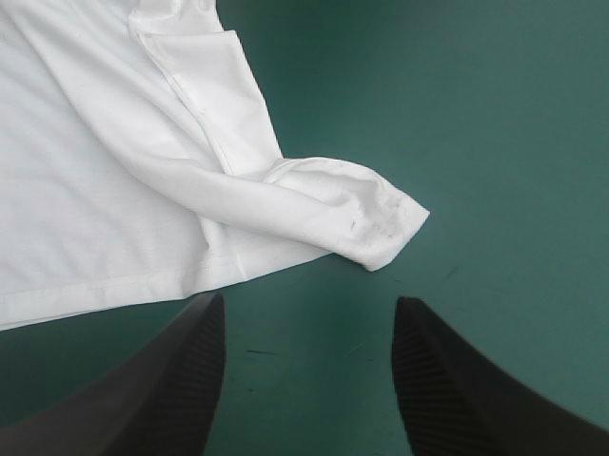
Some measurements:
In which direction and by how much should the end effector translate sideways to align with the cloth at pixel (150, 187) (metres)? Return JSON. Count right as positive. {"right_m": -0.113}
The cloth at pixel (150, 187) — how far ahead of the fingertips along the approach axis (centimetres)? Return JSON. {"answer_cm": 22.1}
